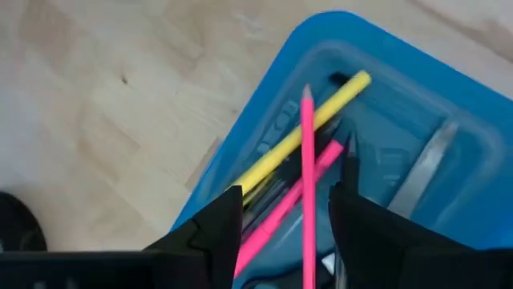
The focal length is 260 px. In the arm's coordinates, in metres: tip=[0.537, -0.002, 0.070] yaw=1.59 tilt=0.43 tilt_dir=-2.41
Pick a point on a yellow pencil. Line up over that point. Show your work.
Yellow pencil: at (273, 157)
Where the gripper would land: (300, 176)
Offset right in the picture ≈ -0.017 m
Offset up in the picture ≈ 0.011 m
Picture right, in the arm's axes = (cos(yaw), sin(yaw)) = (cos(1.59), sin(1.59)) = (-0.019, 1.000)
Picture up, in the arm's axes = (-sin(yaw), cos(yaw)) = (-1.000, -0.019)
Move = offset right · picture right + offset up · picture up = -0.017 · (-0.019, 1.000) + 0.011 · (-1.000, -0.019) = (-0.011, -0.017) m
Target = tip + move = (0.537, -0.002) + (-0.011, -0.017) = (0.526, -0.019) m
Length of the move = √((-0.011)² + (-0.017)²) = 0.02025 m
Lined up already (within 0.02 m)? 0.02025 ≥ 0.02, so no
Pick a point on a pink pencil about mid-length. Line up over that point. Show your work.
Pink pencil about mid-length: at (309, 231)
Where the gripper would land: (300, 176)
Offset right in the picture ≈ 0.006 m
Offset up in the picture ≈ -0.029 m
Picture right, in the arm's axes = (cos(yaw), sin(yaw)) = (cos(1.59), sin(1.59)) = (-0.019, 1.000)
Picture up, in the arm's axes = (-sin(yaw), cos(yaw)) = (-1.000, -0.019)
Move = offset right · picture right + offset up · picture up = 0.006 · (-0.019, 1.000) + (-0.029) · (-1.000, -0.019) = (0.029, 0.007) m
Target = tip + move = (0.537, -0.002) + (0.029, 0.007) = (0.566, 0.005) m
Length of the move = √(0.029² + 0.007²) = 0.030 m
Lined up already (within 0.02 m)? 0.030 ≥ 0.02, so no
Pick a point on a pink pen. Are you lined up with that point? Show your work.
Pink pen: at (260, 236)
Where the gripper would land: (300, 176)
Offset right in the picture ≈ -0.026 m
Offset up in the picture ≈ -0.040 m
Picture right, in the arm's axes = (cos(yaw), sin(yaw)) = (cos(1.59), sin(1.59)) = (-0.019, 1.000)
Picture up, in the arm's axes = (-sin(yaw), cos(yaw)) = (-1.000, -0.019)
Move = offset right · picture right + offset up · picture up = -0.026 · (-0.019, 1.000) + (-0.040) · (-1.000, -0.019) = (0.040, -0.025) m
Target = tip + move = (0.537, -0.002) + (0.040, -0.025) = (0.577, -0.027) m
Length of the move = √(0.040² + (-0.025)²) = 0.047 m
Lined up (within 0.02 m)? 0.047 ≥ 0.02, so no
